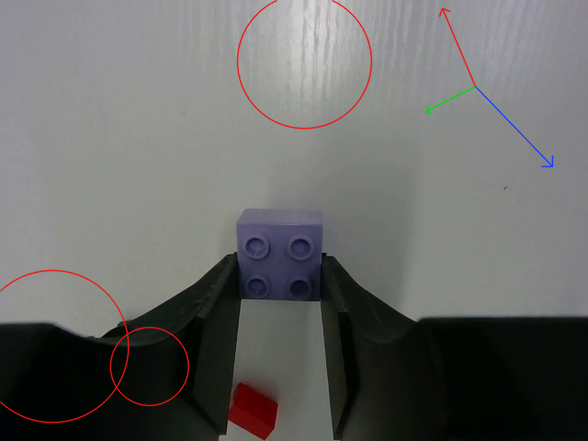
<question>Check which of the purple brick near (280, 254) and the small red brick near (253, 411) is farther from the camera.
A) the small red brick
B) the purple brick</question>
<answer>A</answer>
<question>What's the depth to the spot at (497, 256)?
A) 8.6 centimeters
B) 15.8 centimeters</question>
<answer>B</answer>
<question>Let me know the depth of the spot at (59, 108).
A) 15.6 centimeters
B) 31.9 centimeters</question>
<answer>A</answer>
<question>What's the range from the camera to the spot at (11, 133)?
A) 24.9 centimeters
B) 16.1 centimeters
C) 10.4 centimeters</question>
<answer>B</answer>
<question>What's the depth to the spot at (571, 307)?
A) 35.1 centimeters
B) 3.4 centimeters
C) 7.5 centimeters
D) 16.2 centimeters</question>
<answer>D</answer>
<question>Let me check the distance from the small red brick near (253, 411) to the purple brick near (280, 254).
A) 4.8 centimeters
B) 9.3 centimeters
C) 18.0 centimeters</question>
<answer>B</answer>
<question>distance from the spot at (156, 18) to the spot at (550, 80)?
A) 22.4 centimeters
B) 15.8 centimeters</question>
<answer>B</answer>
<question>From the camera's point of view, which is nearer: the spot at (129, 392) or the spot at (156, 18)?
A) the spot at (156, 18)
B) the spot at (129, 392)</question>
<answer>B</answer>
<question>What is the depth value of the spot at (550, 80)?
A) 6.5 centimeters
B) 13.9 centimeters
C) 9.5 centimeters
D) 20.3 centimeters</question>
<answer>B</answer>
